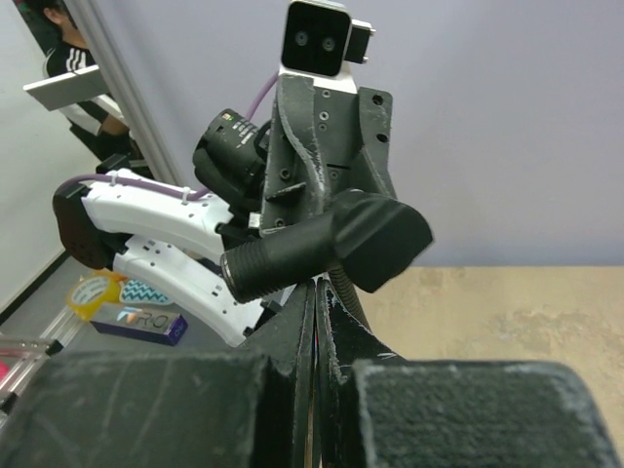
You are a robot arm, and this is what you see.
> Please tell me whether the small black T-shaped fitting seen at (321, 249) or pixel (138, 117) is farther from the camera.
Pixel (138, 117).
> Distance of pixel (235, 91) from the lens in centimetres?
About 62.3cm.
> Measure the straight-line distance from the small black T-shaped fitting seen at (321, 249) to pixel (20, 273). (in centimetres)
About 268.5cm.
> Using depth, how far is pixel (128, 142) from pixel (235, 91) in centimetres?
About 111.9cm.
